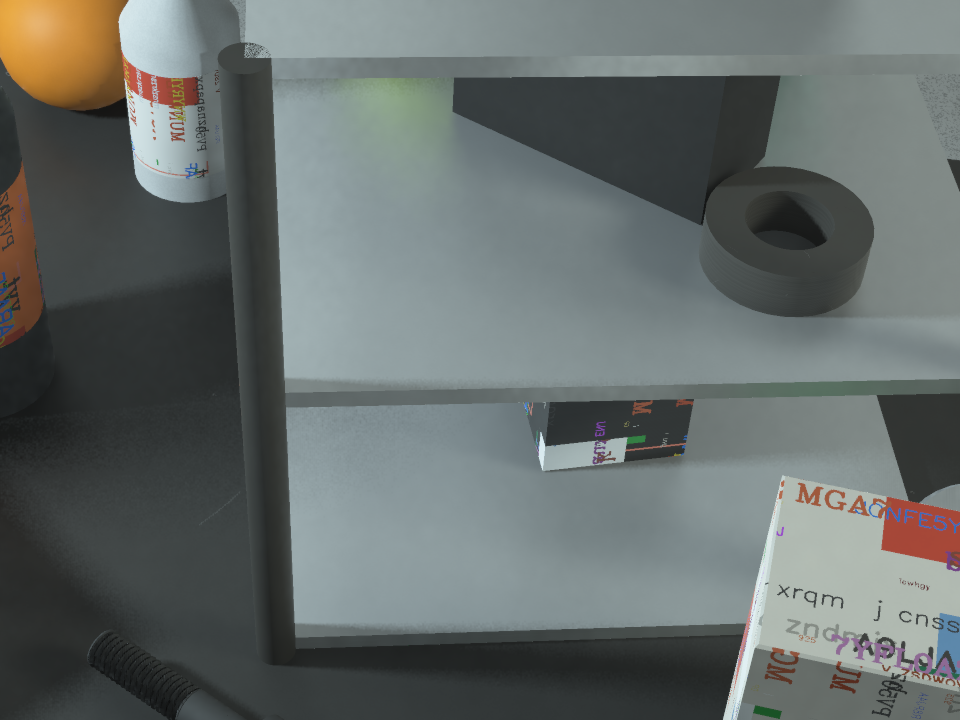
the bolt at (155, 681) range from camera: 682 mm.
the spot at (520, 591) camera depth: 736 mm.
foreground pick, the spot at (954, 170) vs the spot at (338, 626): The spot at (338, 626).
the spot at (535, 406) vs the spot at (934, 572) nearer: The spot at (934, 572).
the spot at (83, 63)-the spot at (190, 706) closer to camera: The spot at (190, 706).
